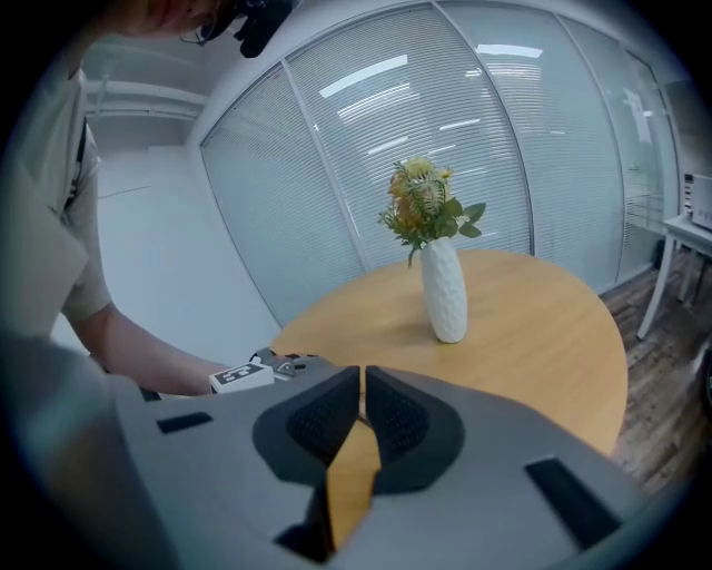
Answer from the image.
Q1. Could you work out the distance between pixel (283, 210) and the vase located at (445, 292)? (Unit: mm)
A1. 1166 mm

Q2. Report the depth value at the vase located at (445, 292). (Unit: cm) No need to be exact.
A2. 26 cm

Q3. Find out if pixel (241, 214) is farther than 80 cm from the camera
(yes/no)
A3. yes

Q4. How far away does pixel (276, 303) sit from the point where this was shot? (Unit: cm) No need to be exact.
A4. 145 cm

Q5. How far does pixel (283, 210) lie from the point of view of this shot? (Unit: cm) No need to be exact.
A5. 105 cm

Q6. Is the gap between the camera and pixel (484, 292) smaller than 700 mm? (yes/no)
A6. yes

